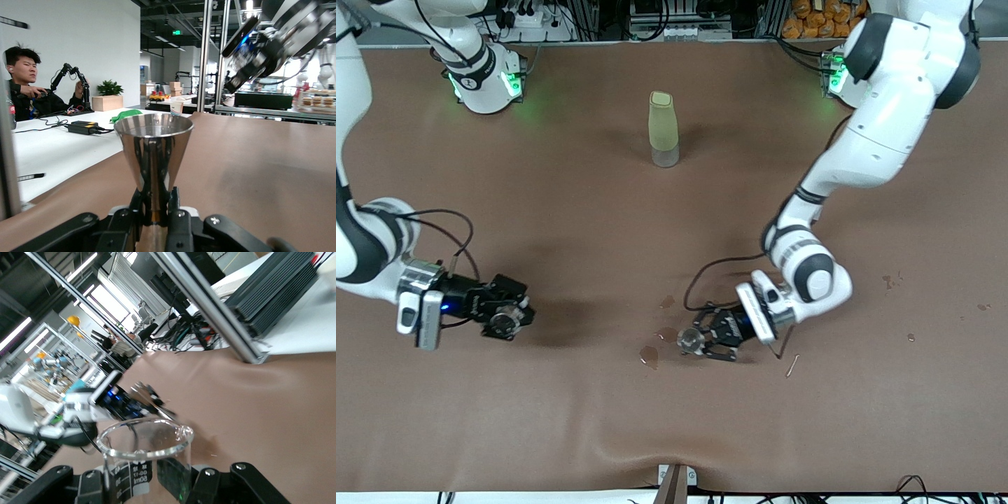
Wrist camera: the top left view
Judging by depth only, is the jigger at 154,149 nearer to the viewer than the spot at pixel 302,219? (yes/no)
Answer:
Yes.
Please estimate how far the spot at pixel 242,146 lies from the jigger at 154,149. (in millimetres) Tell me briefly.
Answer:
Somewhere around 630mm.
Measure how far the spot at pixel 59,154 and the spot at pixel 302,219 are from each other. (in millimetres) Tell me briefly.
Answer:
The distance is about 589mm.
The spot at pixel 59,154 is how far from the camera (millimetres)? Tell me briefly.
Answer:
Maybe 577mm.
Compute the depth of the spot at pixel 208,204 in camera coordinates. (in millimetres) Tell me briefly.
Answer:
It's roughly 354mm from the lens.
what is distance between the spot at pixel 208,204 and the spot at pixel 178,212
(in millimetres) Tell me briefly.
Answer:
roughly 257mm
